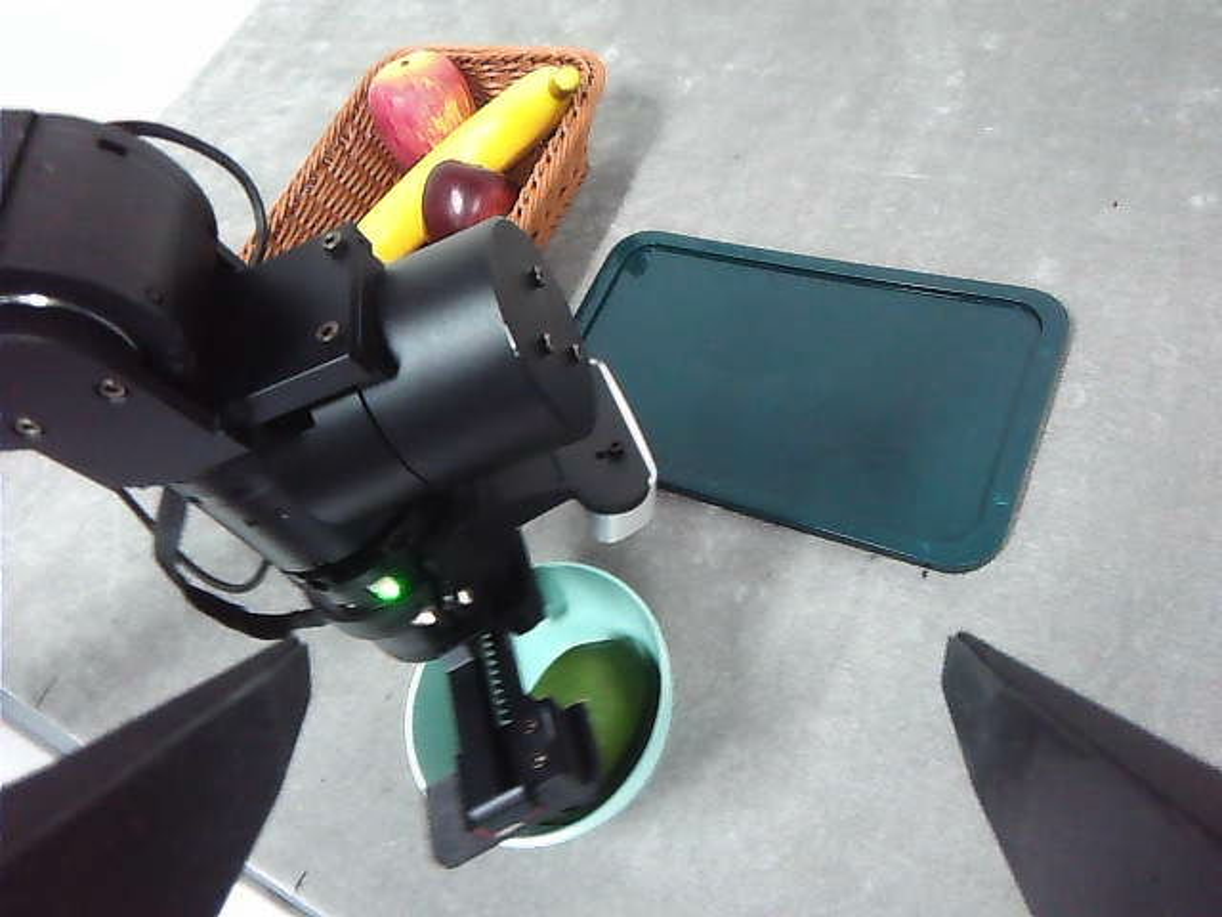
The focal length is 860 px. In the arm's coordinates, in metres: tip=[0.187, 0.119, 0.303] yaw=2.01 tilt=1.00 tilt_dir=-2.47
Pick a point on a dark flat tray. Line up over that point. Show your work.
Dark flat tray: pixel (825, 392)
Spot straight below the gripper: (855, 907)
Gap right in the image ≈ 0.020 m, after correcting for the viewing angle (in raw pixels, the point is left of the landing spot)
Gap up in the image ≈ 0.241 m
Image right, in the arm's axes = (cos(yaw), sin(yaw)) = (cos(2.01), sin(2.01)) = (-0.425, 0.905)
Image up, in the arm's axes = (-sin(yaw), cos(yaw)) = (-0.905, -0.425)
Move = gap right × image right + gap up × image up = 0.020 × (-0.425, 0.905) + 0.241 × (-0.905, -0.425) = (-0.227, -0.084) m
New position = tip + move = (0.187, 0.119) + (-0.227, -0.084) = (-0.040, 0.035) m
Distance to move = √((-0.227)² + (-0.084)²) = 0.242 m
Already lined up (within 0.02 m)? 0.242 ≥ 0.02, so no
